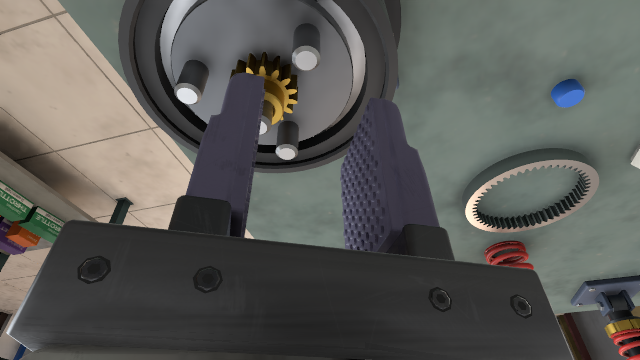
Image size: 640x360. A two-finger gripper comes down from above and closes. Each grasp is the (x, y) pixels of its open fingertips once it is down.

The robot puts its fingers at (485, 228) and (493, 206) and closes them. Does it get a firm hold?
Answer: Yes

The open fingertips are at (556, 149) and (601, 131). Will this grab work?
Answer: No

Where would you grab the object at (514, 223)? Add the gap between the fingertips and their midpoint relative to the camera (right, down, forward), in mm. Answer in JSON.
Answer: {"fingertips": [[565, 177], [606, 163]], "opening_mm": 34, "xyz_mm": [249, -8, 336]}

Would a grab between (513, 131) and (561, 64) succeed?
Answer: No

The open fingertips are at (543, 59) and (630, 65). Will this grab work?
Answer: No

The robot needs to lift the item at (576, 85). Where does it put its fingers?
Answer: [[537, 107], [596, 71]]

